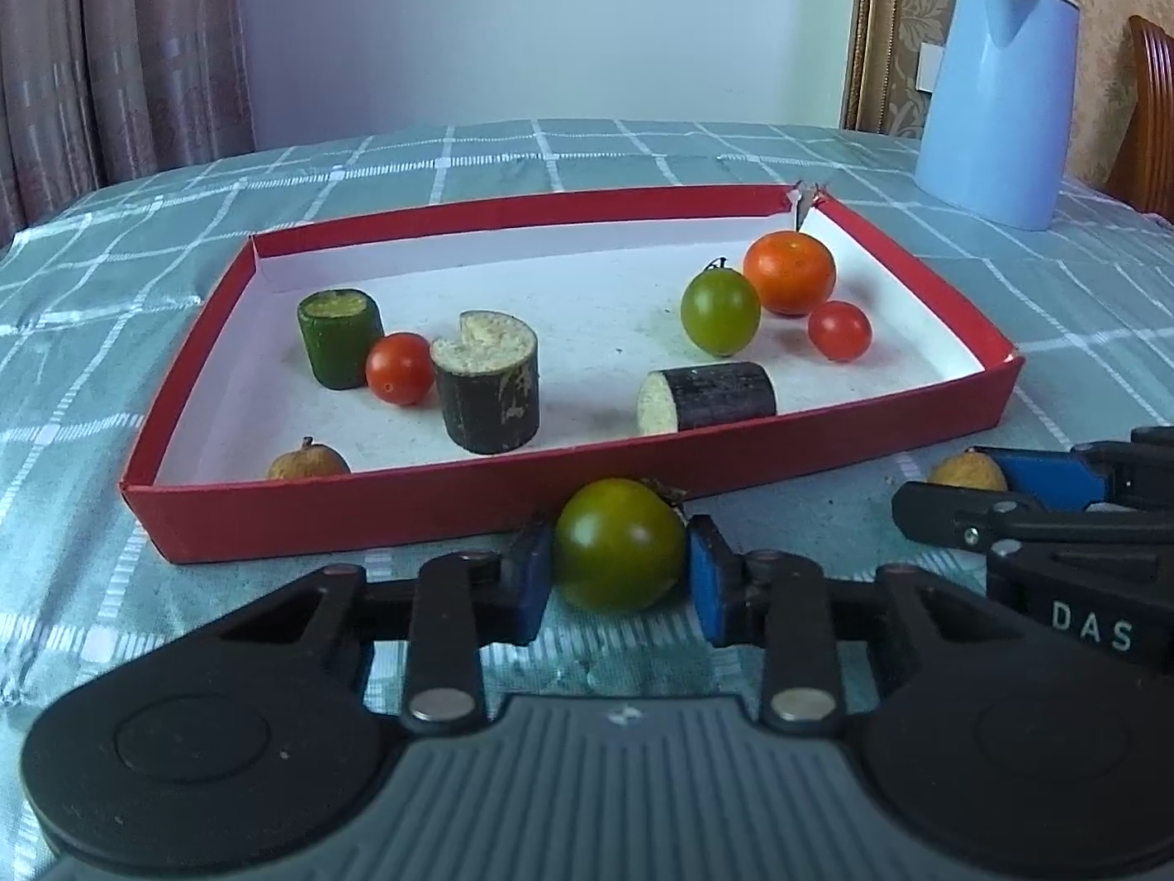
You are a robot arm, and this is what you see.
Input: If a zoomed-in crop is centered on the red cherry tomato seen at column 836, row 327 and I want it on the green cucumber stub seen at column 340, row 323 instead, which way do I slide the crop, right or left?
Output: left
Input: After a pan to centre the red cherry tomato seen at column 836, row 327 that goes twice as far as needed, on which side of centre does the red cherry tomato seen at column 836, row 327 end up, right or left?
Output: left
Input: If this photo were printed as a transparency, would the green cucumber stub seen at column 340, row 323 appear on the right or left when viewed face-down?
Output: right
